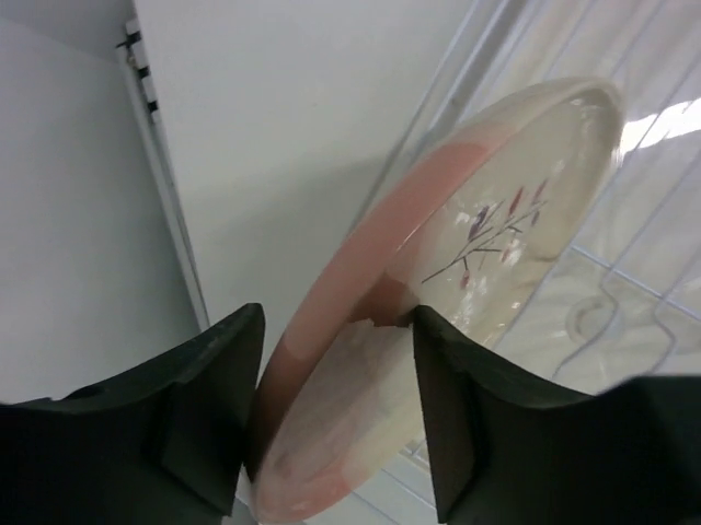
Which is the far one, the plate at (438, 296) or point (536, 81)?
point (536, 81)

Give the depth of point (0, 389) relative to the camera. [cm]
28.3 cm

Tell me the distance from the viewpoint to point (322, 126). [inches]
11.9 in

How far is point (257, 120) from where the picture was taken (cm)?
31.6 cm

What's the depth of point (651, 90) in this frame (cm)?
24.2 cm

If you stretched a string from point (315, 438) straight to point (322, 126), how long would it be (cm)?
23.0 cm

